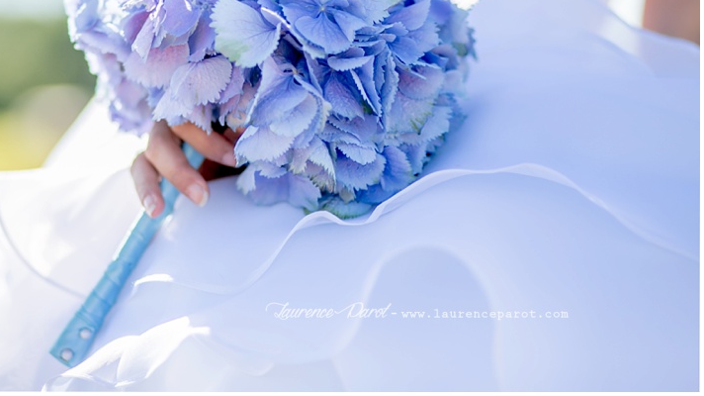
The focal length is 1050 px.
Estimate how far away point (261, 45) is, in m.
0.495
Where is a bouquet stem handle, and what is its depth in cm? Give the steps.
Pixel: (115, 278)
Edges: (61, 361), (196, 149)
Span in the image = √((196 - 61)² + (361 - 149)²) = 251 px
Real span ≈ 13.6 cm
Distance = focal length · real span / span in the image = 1050 · 13.6 / 251 = 56.9 cm
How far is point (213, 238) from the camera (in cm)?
54.7
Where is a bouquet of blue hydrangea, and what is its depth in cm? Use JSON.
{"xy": [277, 49], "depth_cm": 50.6}
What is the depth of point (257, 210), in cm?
55.3
